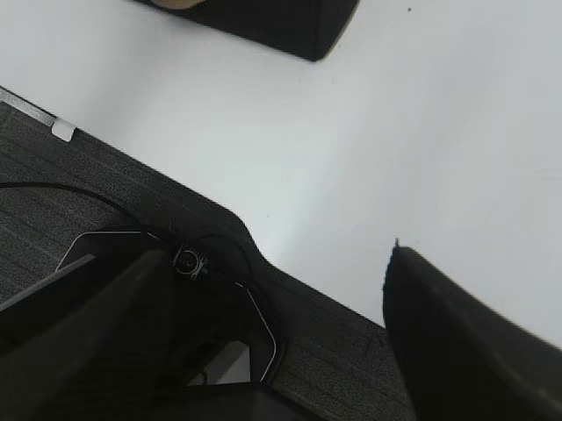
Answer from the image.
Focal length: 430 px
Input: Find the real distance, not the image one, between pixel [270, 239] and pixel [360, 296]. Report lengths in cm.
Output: Roughly 9.0 centimeters in a straight line.
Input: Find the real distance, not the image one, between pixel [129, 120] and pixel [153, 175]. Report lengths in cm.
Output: Roughly 66.2 centimeters in a straight line.
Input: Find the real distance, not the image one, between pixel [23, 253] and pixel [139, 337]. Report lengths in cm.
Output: Roughly 113.1 centimeters in a straight line.
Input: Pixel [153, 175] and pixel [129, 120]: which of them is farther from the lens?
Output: Pixel [153, 175] lies farther out.
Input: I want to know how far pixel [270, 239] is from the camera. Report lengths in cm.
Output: Roughly 37.5 centimeters.
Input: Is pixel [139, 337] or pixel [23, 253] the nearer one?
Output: It's pixel [139, 337].
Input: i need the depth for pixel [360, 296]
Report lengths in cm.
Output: Estimated at 35.9 centimeters.
